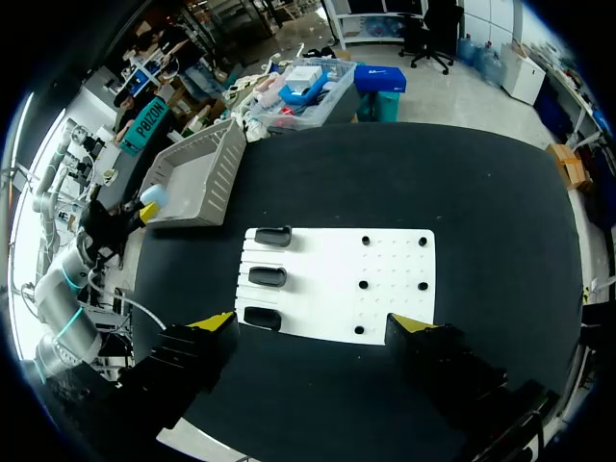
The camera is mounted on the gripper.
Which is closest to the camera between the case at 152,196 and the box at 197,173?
case
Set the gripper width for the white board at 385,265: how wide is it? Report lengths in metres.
0.159
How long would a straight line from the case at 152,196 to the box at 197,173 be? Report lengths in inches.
8.5
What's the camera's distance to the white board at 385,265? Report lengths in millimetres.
259
